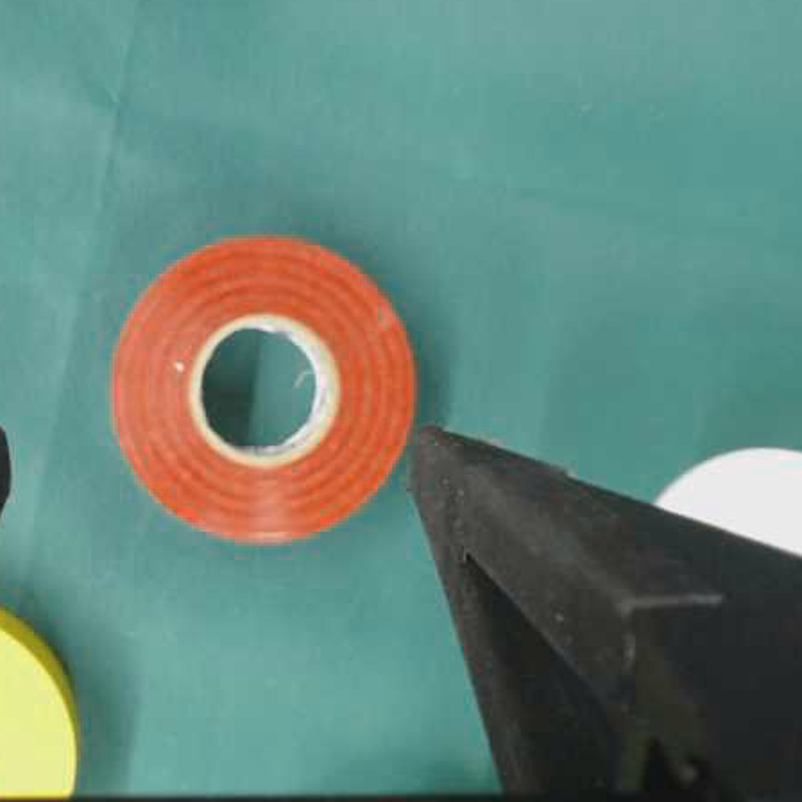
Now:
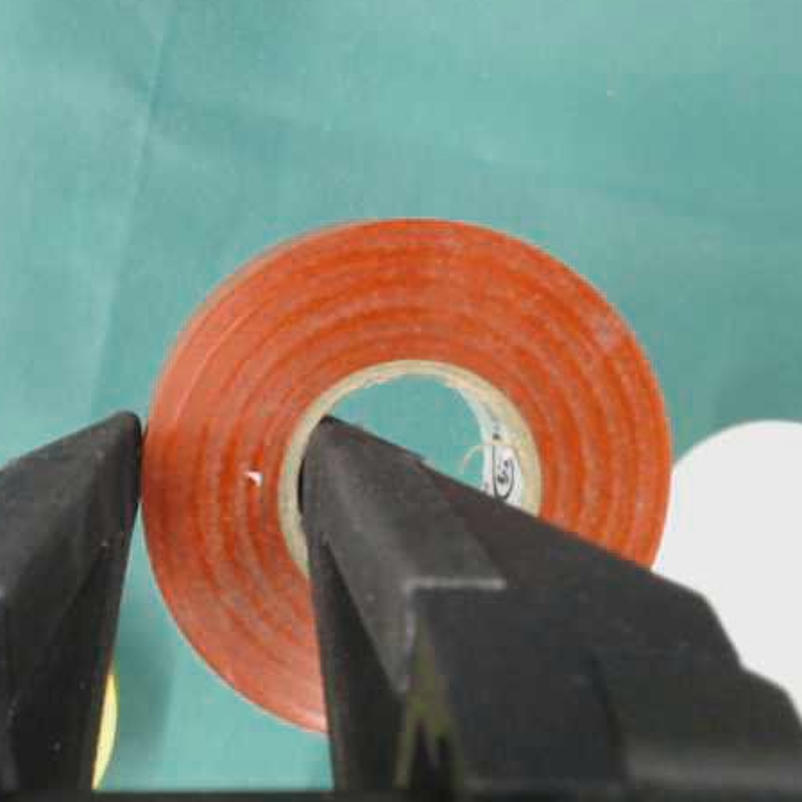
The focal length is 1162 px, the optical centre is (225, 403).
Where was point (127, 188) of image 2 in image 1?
[91, 204]
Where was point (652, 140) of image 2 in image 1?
[629, 156]
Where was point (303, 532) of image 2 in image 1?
moved
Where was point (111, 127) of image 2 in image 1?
[74, 142]
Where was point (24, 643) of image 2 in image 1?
on the gripper
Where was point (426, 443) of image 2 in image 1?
hidden
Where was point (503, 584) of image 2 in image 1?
on the gripper
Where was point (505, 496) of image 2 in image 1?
moved
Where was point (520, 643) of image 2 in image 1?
on the gripper
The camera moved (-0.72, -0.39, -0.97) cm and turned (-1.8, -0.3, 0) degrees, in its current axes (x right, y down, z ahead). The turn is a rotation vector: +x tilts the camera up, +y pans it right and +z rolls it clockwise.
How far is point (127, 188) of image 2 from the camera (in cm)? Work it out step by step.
Same point in image 1: (91, 204)
Lens distortion: small
Without the rotation = (91, 204) rotated by (1.8, 0.3, 0) degrees = (96, 166)
Disparity in x = 96 - 127 = -31 px
Pixels from centre = 96 - 225 = -129 px
Depth = (focal length * move right - pixels from centre * move ahead) / disparity = (1162 * (-0.72) - (-129) * (-0.97)) / (-31) = (-836.64 - 125.13) / (-31) = -961.77 / (-31) = 31.0 cm
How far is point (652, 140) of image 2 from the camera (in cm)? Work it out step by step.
Same point in image 1: (629, 156)
Lens distortion: small
Without the rotation = (629, 156) rotated by (1.8, 0.3, 0) degrees = (639, 117)
Disparity in y = 117 - 140 = -23 px
Pixels from centre = 117 - 403 = -286 px
Depth = (focal length * move down - pixels from centre * move ahead) / disparity = (1162 * (-0.39) - (-286) * (-0.97)) / (-23) = (-453.18 - 277.42) / (-23) = -730.6 / (-23) = 31.8 cm
